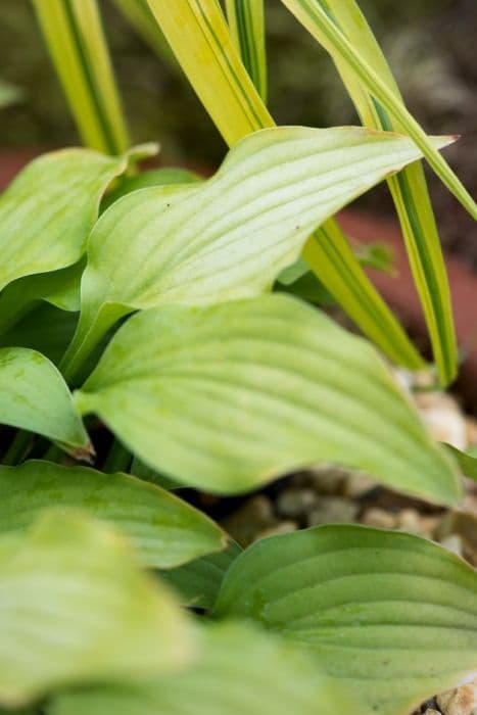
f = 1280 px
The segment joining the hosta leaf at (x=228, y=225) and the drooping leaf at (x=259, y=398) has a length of 2.8 inches.
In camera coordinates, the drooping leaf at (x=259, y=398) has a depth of 11.8 inches.
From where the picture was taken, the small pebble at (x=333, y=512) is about 19.0 inches away.
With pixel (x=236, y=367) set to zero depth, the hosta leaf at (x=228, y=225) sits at 1.8 inches.
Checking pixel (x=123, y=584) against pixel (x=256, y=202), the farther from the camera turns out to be pixel (x=256, y=202).
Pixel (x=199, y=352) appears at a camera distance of 12.5 inches.
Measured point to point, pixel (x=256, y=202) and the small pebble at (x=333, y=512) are 6.6 inches apart.
